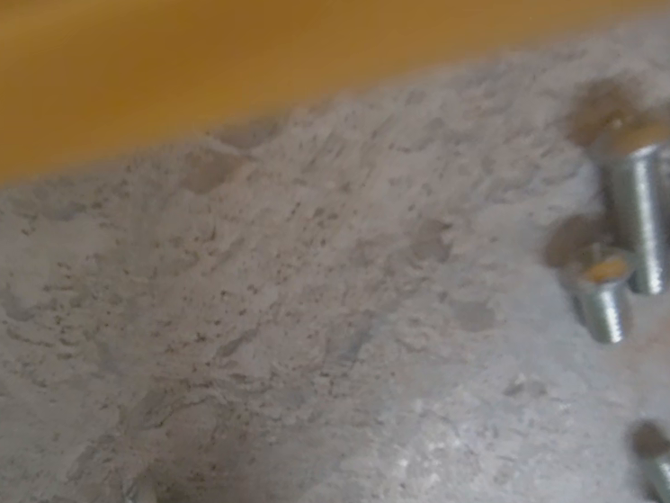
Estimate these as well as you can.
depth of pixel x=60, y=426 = 9 cm.
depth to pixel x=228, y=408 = 9 cm.
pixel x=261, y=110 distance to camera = 9 cm.
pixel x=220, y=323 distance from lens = 9 cm.
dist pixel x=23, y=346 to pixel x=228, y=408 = 3 cm.
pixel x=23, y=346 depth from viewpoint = 9 cm.
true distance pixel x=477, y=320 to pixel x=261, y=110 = 4 cm.
